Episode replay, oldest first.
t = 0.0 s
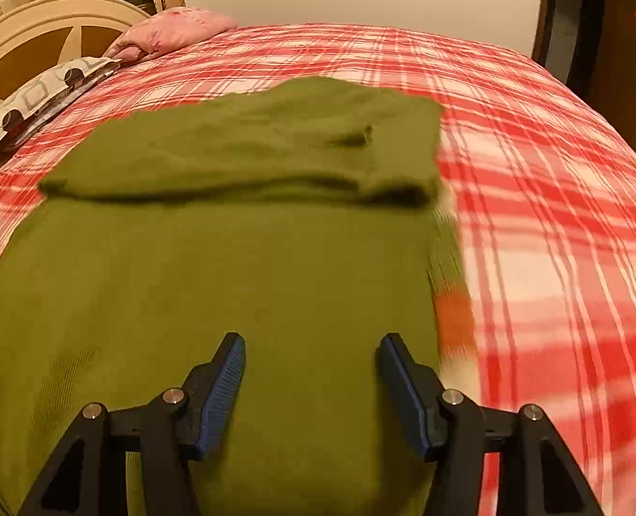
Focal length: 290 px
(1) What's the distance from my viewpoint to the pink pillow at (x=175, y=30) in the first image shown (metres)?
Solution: 0.750 m
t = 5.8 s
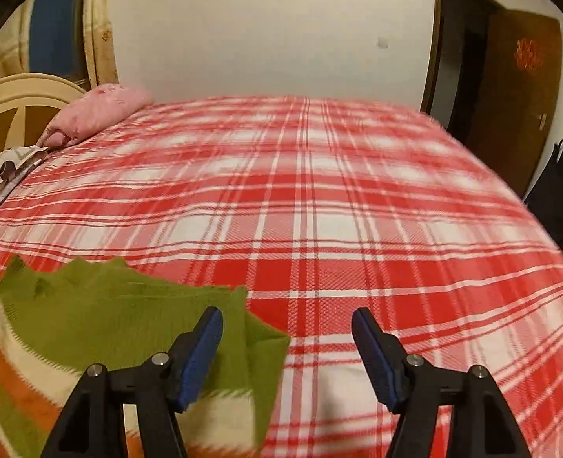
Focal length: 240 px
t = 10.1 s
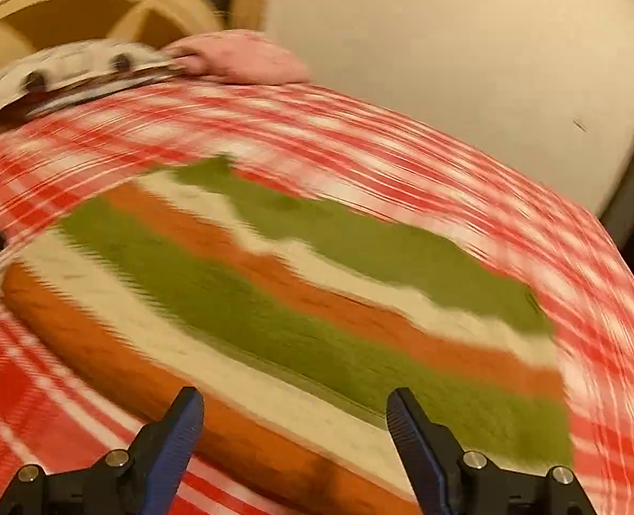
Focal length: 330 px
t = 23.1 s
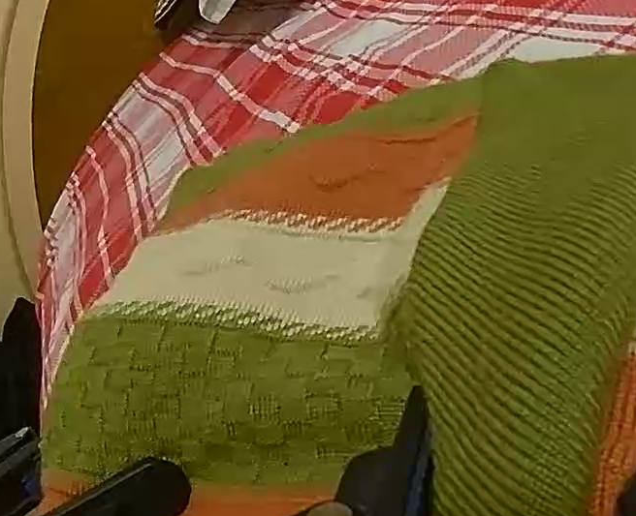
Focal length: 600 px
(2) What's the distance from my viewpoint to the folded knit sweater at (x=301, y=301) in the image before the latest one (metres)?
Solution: 0.206 m
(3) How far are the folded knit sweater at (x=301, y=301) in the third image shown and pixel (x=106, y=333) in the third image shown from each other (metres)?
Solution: 0.120 m
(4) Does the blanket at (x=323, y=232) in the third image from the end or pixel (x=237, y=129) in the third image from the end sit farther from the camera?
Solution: Pixel (x=237, y=129) in the third image from the end
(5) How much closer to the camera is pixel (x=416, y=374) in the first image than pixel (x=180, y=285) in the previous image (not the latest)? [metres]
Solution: 0.111 m
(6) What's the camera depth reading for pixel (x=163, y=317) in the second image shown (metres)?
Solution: 0.160 m
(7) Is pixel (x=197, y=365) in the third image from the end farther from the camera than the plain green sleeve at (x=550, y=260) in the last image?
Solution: No
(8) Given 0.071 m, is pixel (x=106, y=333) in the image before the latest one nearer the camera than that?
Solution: No
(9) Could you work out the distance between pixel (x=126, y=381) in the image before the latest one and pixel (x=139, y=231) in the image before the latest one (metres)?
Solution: 0.120 m
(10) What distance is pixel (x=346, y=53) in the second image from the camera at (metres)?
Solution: 1.406 m
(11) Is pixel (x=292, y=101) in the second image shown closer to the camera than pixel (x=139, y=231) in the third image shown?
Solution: No
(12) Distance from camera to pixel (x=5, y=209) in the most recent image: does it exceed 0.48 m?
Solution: Yes
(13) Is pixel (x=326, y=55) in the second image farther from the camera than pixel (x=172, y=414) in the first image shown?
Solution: Yes
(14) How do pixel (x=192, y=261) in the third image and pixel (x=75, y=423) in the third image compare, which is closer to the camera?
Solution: Pixel (x=75, y=423) in the third image
